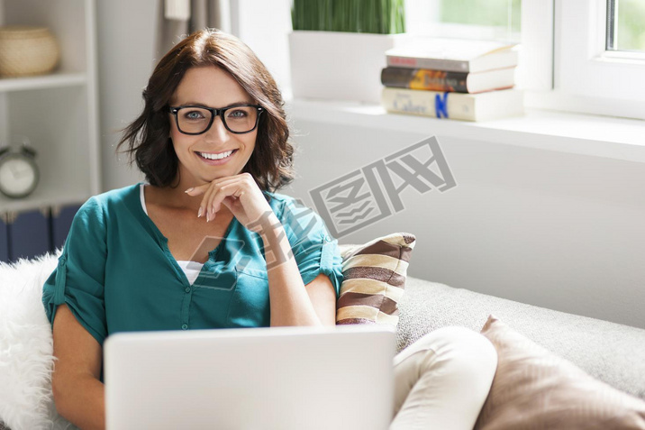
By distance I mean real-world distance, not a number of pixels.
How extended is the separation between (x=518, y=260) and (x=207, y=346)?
1207mm

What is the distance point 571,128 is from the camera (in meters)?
1.93

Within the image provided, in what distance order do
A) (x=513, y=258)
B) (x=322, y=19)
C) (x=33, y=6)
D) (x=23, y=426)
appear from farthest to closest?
(x=33, y=6) > (x=322, y=19) > (x=513, y=258) > (x=23, y=426)

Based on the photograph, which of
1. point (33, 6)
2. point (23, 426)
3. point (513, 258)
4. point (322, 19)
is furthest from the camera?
point (33, 6)

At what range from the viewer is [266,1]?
2.67 meters

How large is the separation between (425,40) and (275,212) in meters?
0.92

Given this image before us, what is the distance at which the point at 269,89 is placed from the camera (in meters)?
1.71

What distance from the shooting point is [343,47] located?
2379 millimetres

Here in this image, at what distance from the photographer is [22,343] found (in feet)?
5.18

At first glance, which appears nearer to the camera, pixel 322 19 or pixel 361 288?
pixel 361 288

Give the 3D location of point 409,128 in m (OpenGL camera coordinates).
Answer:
(0.23, 0.23, -2.11)

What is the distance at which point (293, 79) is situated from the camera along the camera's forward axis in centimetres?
252

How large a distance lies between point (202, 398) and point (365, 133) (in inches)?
54.4

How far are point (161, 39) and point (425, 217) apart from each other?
1035 millimetres

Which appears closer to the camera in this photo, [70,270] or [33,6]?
[70,270]

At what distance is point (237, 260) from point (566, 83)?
41.3 inches

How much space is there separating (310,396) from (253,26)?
6.02 ft

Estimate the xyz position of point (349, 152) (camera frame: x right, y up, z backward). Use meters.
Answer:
(0.08, 0.18, -2.34)

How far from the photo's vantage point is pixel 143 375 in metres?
1.00

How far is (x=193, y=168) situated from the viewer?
5.50 ft

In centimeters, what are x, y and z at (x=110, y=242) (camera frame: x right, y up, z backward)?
(-44, -6, -165)

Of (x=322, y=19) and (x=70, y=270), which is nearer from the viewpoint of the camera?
(x=70, y=270)

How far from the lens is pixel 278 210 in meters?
1.76
